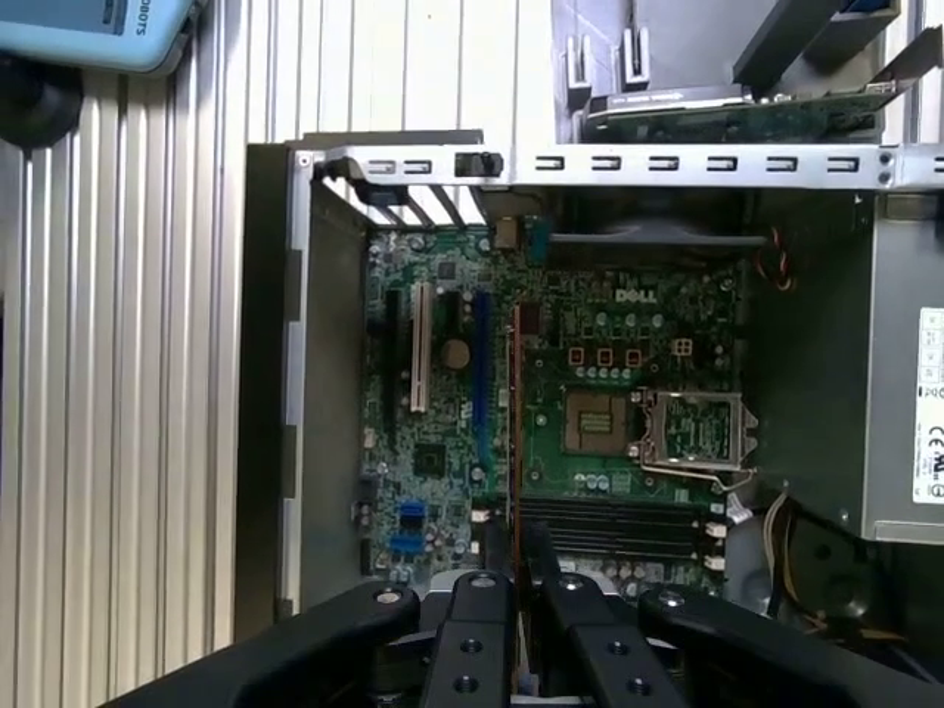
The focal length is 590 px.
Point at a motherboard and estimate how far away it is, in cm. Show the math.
Pixel: (630, 421)
Endpoints: (365, 400), (750, 418)
Size in the image = √((750 − 365)² + (418 − 400)²) = 385 px
Actual size ≈ 24.7 cm
Depth = focal length × actual size ÷ size in the image = 590 × 24.7 ÷ 385 = 37.9 cm
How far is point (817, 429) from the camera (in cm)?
27.3
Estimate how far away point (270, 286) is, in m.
0.248
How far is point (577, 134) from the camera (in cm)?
38.0
